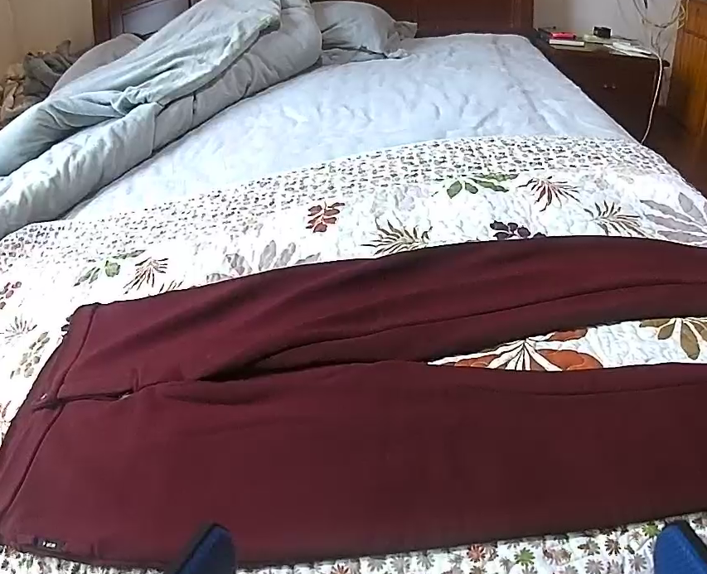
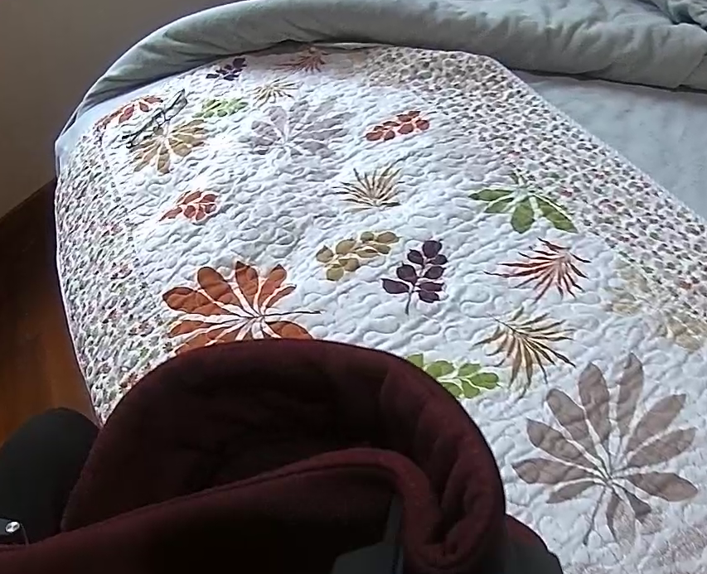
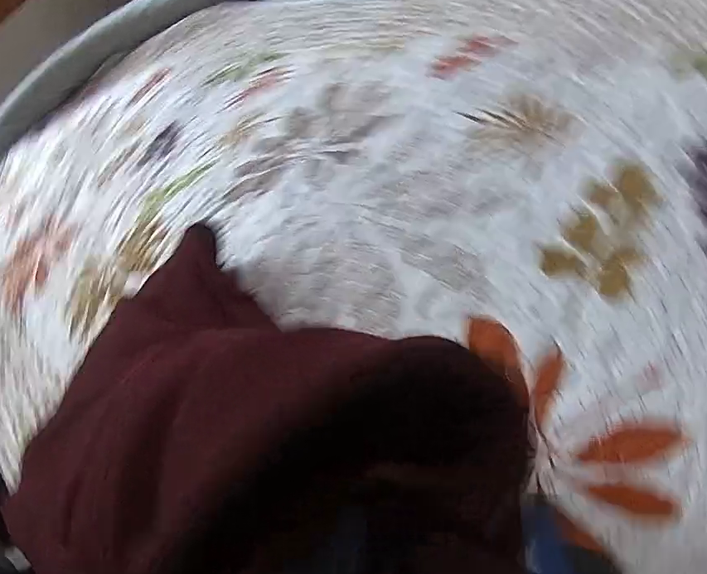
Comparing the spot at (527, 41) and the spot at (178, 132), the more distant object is the spot at (178, 132).
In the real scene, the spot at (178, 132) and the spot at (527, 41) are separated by 38 cm, point to point.
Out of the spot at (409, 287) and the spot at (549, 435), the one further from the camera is the spot at (409, 287).
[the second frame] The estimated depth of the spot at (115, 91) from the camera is 91 cm.
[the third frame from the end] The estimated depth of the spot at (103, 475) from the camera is 41 cm.
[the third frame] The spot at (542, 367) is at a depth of 21 cm.
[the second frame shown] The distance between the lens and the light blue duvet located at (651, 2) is 75 cm.
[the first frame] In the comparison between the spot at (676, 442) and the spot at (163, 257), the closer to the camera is the spot at (676, 442).
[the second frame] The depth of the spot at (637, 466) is 35 cm.
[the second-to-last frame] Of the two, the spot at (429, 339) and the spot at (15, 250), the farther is the spot at (15, 250).
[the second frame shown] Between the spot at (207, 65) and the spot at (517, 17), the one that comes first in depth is the spot at (517, 17).
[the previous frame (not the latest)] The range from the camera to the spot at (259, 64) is 85 cm.
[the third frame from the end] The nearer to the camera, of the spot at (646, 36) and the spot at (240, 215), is the spot at (240, 215).
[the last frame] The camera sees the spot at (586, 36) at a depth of 32 cm.
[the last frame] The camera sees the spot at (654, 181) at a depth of 24 cm.
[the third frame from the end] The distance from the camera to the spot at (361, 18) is 153 cm.
